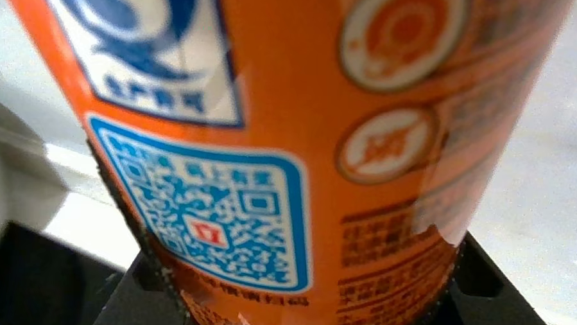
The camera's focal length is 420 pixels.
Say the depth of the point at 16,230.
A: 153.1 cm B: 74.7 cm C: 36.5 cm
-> C
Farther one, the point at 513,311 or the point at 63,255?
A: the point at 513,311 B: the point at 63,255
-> B
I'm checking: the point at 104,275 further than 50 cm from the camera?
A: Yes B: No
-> B
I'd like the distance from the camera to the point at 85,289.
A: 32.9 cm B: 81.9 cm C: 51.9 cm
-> A
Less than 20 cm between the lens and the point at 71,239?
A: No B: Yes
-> A
